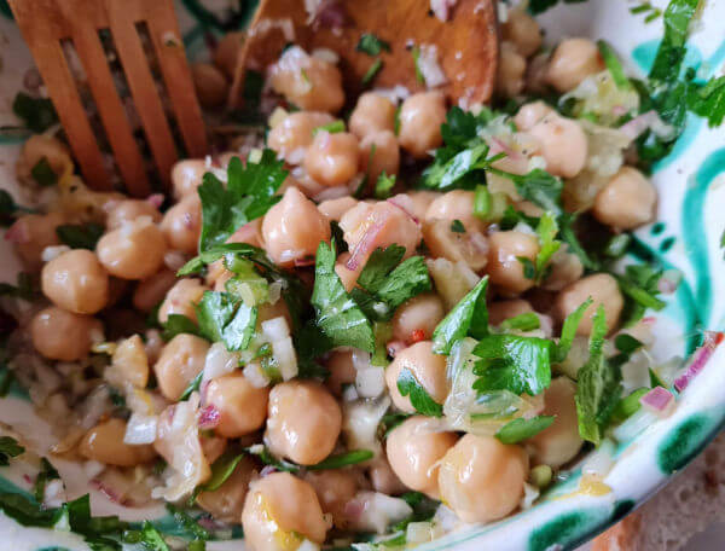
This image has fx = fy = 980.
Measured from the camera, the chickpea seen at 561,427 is 13 centimeters away.
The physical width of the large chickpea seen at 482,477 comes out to 1 centimeter.
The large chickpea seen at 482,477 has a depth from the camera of 12 centimeters.
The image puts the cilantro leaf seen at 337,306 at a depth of 14 centimeters.
